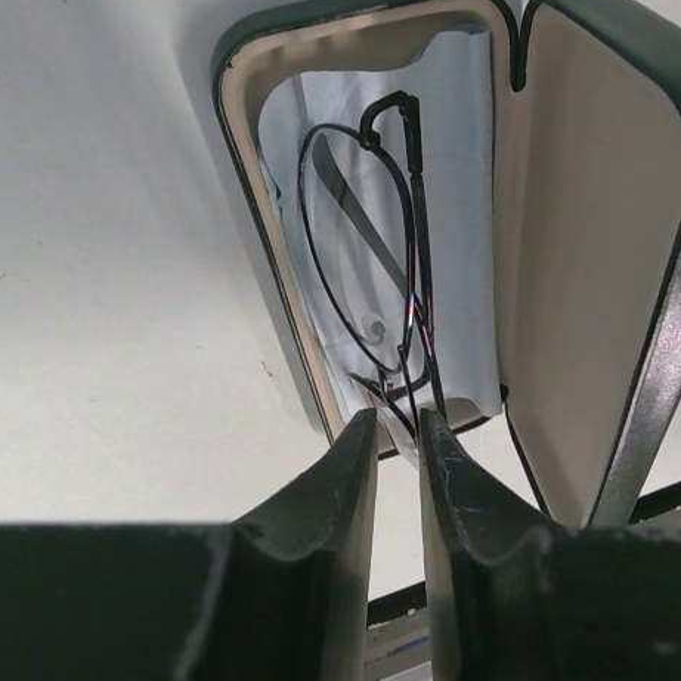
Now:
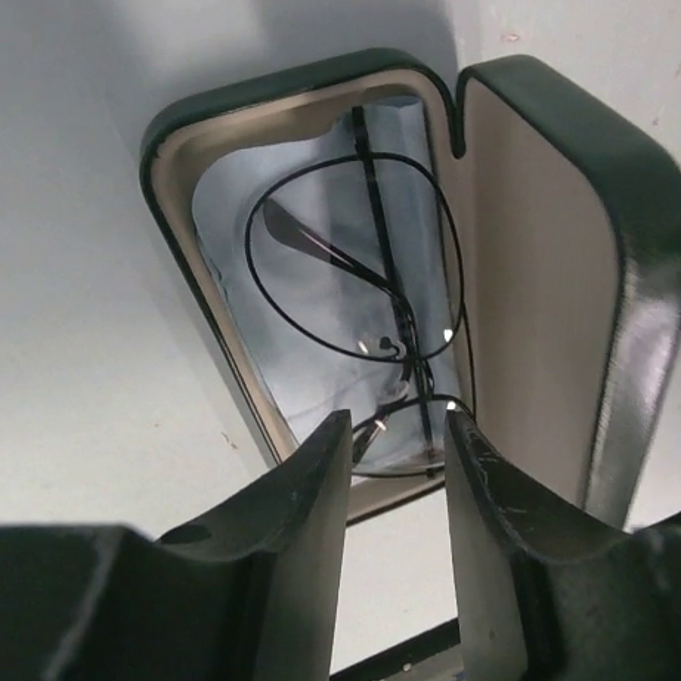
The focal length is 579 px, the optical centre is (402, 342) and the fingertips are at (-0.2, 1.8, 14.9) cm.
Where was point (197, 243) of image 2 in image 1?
[259, 162]
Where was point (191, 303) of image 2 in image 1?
[246, 224]
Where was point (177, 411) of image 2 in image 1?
[219, 333]
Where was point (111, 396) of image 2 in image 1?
[159, 313]
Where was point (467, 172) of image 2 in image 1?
[525, 106]
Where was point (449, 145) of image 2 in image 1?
[509, 77]
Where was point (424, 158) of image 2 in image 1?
[486, 90]
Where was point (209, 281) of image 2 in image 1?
[266, 202]
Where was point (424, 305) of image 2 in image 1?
[471, 242]
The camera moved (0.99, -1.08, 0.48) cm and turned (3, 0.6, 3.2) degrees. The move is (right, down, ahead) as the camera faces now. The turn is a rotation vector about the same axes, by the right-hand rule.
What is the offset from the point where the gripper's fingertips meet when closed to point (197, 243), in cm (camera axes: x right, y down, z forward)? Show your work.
Match in image 1: (259, 162)
Lens distortion: small
With the camera's turn undone = (259, 162) rotated by (-3, -0.6, -3.2) degrees = (246, 203)
Shift in x = 246 − 197 = 49 px
Pixels from centre = 246 − 402 = -156 px
Depth = (focal length × move right − pixels from centre × move ahead) ÷ shift = (579 × 0.99 − (-156) × 0.48) ÷ 49 = (573.21 − (-74.88)) ÷ 49 = 648.09 ÷ 49 = 13.2 cm
Right of the camera = (x − centre x) × depth ÷ focal length = (197 − 402) × 13.2 ÷ 579 = -4.7 cm
Down from the camera = (y − centre y) × depth ÷ focal length = (243 − 342) × 13.2 ÷ 579 = -2.3 cm
Offset = (right, down, depth) − fingertips = (-4.7, -2.3, 13.2) − (-0.2, 1.8, 14.9) = (-4.5, -4.1, -1.7) cm
Between the fingers? no
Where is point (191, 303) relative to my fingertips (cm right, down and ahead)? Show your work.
Match in image 1: (246, 224)
Lens distortion: small
With the camera's turn undone = (246, 224) rotated by (-3, -0.6, -3.2) degrees = (235, 264)
Shift in x = 235 − 191 = 44 px
Pixels from centre = 235 − 402 = -167 px
Depth = (focal length × move right − pixels from centre × move ahead) ÷ shift = (579 × 0.99 − (-167) × 0.48) ÷ 44 = (573.21 − (-80.16)) ÷ 44 = 653.37 ÷ 44 = 14.8 cm
Right of the camera = (x − centre x) × depth ÷ focal length = (191 − 402) × 14.8 ÷ 579 = -5.4 cm
Down from the camera = (y − centre y) × depth ÷ focal length = (303 − 342) × 14.8 ÷ 579 = -1.0 cm
Offset = (right, down, depth) − fingertips = (-5.4, -1.0, 14.8) − (-0.2, 1.8, 14.9) = (-5.2, -2.8, -0.1) cm
Between the fingers? no
